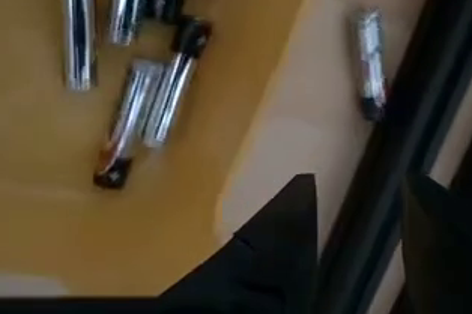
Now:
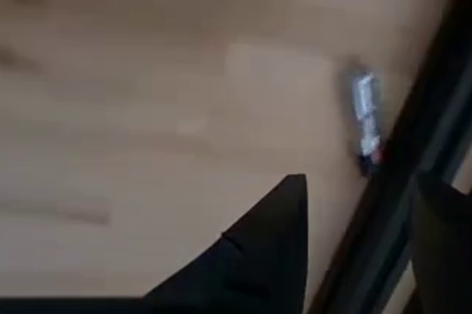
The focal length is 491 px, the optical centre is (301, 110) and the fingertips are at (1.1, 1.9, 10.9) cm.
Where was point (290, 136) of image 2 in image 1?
[302, 76]
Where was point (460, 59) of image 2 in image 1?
[456, 3]
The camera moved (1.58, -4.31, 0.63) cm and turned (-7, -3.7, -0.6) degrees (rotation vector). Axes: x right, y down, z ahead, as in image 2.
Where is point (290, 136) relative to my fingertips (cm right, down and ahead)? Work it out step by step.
Match in image 1: (302, 76)
Lens distortion: small
With the camera's turn undone = (302, 76) rotated by (7, 3.7, 0.6) degrees = (335, 15)
Shift in y = 15 - 136 = -121 px
Pixels from centre = 15 - 110 = -95 px
Depth = (focal length * move down - pixels from centre * move ahead) / shift = (491 * (-4.31) - (-95) * 0.63) / (-121) = (-2116.21 - (-59.85)) / (-121) = -2056.36 / (-121) = 17.0 cm
Right of the camera = (x - centre x) * depth / focal length = (290 - 301) * 17.0 / 491 = -0.4 cm
Down from the camera = (y - centre y) * depth / focal length = (136 - 110) * 17.0 / 491 = 0.9 cm
Offset = (right, down, depth) - fingertips = (-0.4, 0.9, 17.0) - (1.1, 1.9, 10.9) = (-1.5, -1.0, 6.1) cm
Between the fingers? no
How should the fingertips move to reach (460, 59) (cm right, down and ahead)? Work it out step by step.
Match in image 1: (456, 3)
Lens distortion: small
With the camera's turn undone = (456, 3) rotated by (7, 3.7, 0.6) degrees = (499, -63)
Shift in y = -63 - 59 = -122 px
Pixels from centre = -63 - 110 = -173 px
Depth = (focal length * move down - pixels from centre * move ahead) / shift = (491 * (-4.31) - (-173) * 0.63) / (-122) = (-2116.21 - (-108.99)) / (-122) = -2007.22 / (-122) = 16.5 cm
Right of the camera = (x - centre x) * depth / focal length = (460 - 301) * 16.5 / 491 = 5.3 cm
Down from the camera = (y - centre y) * depth / focal length = (59 - 110) * 16.5 / 491 = -1.7 cm
Offset = (right, down, depth) - fingertips = (5.3, -1.7, 16.5) - (1.1, 1.9, 10.9) = (4.2, -3.6, 5.6) cm
Between the fingers? no
